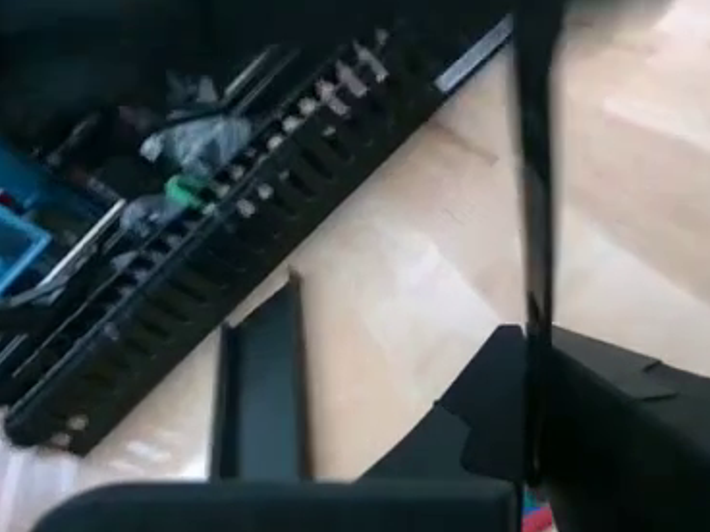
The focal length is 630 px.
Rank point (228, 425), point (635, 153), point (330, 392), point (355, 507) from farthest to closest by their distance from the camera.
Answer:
point (228, 425)
point (330, 392)
point (635, 153)
point (355, 507)

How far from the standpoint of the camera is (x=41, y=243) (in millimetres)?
2355

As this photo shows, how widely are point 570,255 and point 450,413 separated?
0.151 m

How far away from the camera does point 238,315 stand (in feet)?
1.173

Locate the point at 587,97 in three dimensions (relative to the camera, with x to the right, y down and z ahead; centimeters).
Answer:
(9.8, -7.1, 24.9)

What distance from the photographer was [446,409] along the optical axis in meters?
0.072

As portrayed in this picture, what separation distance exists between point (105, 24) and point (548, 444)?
7.6cm

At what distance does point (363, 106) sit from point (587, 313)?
18.6 centimetres

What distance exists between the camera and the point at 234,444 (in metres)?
0.278

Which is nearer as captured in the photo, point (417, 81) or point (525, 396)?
point (525, 396)

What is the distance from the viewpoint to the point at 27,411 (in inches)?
14.61

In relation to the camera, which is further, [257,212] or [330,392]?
[257,212]

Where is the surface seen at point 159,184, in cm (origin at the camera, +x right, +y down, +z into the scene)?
(-15.4, -6.6, 53.1)

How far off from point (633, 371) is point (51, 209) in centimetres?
259.4

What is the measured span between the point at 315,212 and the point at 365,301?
0.087 metres

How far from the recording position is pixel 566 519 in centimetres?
7.8

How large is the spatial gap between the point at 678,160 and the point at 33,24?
18.7cm

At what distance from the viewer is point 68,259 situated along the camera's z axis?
0.614 m

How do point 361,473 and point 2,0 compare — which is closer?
point 2,0

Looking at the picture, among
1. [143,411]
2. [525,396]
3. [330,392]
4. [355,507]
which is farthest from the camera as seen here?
[143,411]

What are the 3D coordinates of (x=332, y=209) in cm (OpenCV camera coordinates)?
(-1.1, -3.1, 35.0)

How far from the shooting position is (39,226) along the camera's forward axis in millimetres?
2379

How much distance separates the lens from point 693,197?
7.17 inches
